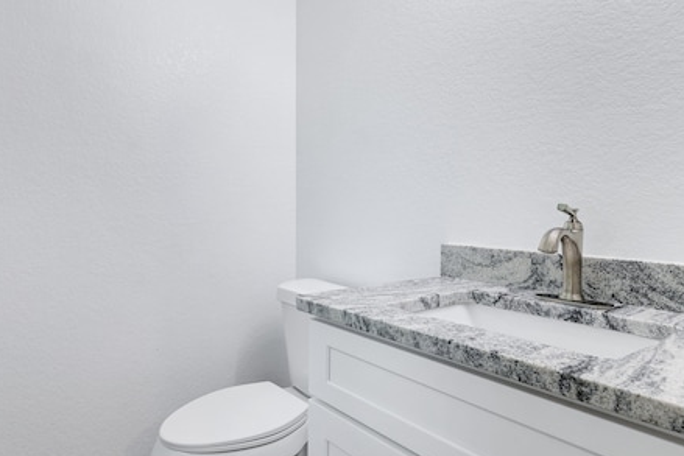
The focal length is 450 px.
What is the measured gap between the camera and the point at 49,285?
55.6 inches

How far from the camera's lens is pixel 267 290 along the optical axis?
1.95 metres

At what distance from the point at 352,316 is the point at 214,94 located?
4.03 feet

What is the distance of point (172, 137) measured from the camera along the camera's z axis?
5.43ft

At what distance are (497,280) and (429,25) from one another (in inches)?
31.8

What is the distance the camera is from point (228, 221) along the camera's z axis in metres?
1.82

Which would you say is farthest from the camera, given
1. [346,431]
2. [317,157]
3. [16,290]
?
[317,157]

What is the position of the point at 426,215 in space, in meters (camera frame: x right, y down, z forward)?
(0.26, -0.04, 1.46)

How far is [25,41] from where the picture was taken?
133 centimetres

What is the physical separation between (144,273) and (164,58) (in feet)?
2.65

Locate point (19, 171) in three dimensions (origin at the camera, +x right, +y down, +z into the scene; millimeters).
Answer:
(-1021, -178, 1338)

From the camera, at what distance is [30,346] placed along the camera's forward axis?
138cm

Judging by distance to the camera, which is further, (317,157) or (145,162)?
(317,157)

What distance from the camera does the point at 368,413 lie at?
2.94 feet

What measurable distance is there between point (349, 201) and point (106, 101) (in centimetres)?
95

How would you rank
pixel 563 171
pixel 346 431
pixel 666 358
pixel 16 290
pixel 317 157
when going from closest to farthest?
pixel 666 358 < pixel 346 431 < pixel 563 171 < pixel 16 290 < pixel 317 157

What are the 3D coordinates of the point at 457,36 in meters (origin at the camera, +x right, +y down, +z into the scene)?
(0.34, -0.57, 1.35)

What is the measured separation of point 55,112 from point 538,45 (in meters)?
1.46

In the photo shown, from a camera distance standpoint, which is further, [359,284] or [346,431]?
[359,284]

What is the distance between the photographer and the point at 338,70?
5.80ft

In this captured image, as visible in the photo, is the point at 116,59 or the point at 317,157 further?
the point at 317,157

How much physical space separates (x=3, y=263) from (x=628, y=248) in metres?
1.70

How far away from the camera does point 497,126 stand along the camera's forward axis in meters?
1.26
